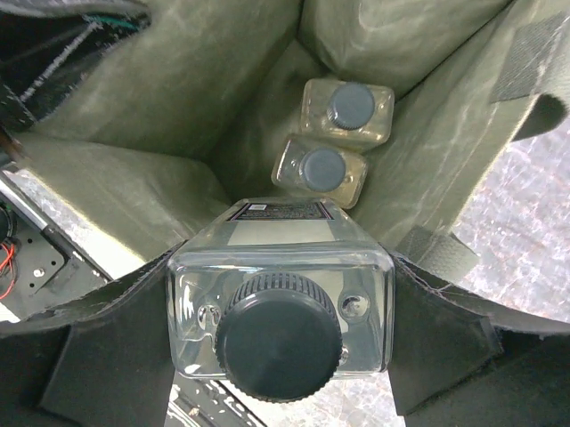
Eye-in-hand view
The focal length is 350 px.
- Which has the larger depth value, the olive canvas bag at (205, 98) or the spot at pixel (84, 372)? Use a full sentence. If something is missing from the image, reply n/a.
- Between the olive canvas bag at (205, 98) and the spot at pixel (84, 372), the one lying at greater depth is the olive canvas bag at (205, 98).
